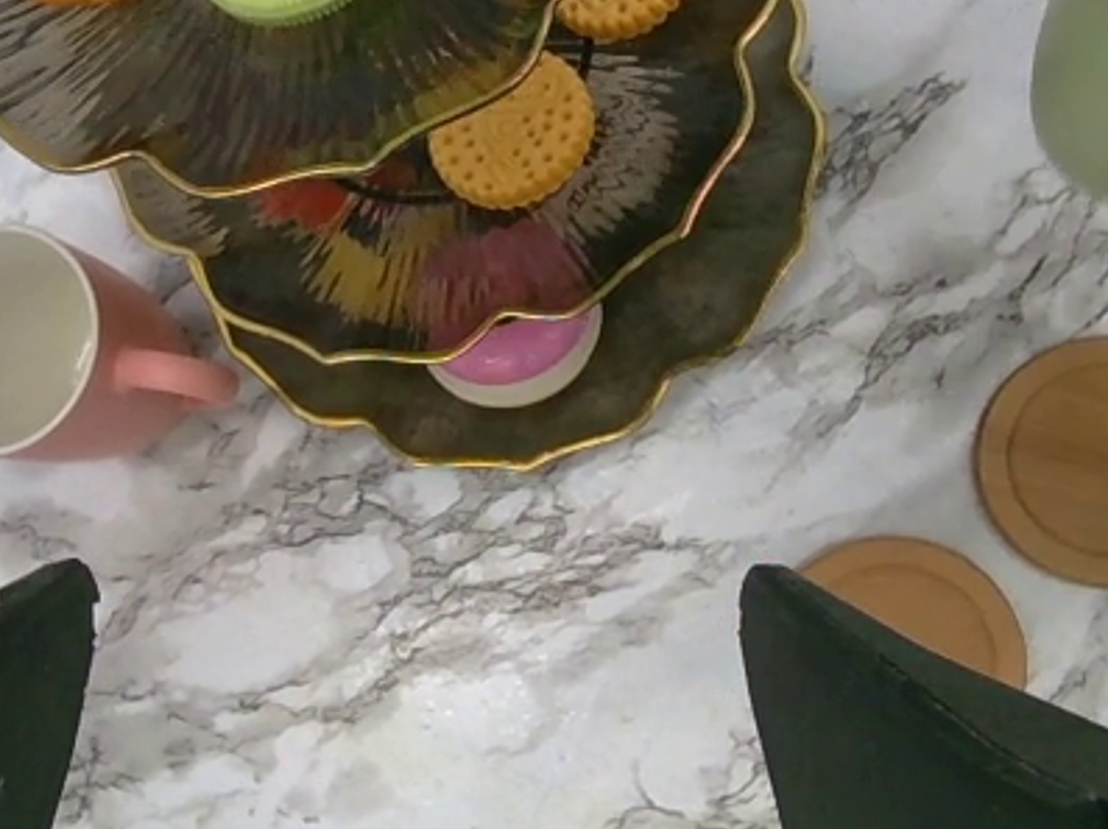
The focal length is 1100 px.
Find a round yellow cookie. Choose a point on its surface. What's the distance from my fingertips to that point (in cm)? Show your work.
Where the fingertips would meet: at (414, 588), depth ~ 14.9 cm
Round yellow cookie: at (506, 154), depth ~ 30.9 cm
Forward = object depth - fingertip depth = 30.9 - 14.9 = 16.0 cm
Right of the fingertips ~ 1.9 cm
Down from the fingertips ~ -10.2 cm
Straight-line distance = sqrt(forward**2 + right**2 + down**2) = sqrt(16.0**2 + 1.9**2 + (-10.2)**2) = 19.1 cm
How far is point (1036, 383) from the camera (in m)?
0.396
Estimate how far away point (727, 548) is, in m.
0.421
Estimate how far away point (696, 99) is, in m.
0.298
